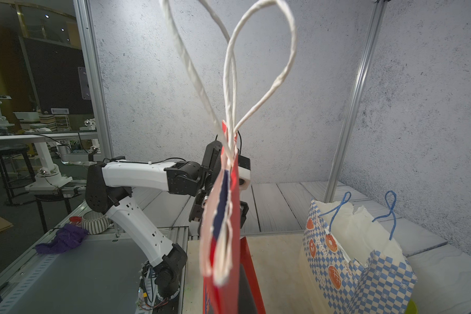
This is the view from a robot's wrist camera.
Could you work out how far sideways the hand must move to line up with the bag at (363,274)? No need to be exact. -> I'd say 28 cm to the right.
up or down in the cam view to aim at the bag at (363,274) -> It has to go down to point at the bag at (363,274).
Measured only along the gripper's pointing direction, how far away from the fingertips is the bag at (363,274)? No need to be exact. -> About 18 cm.
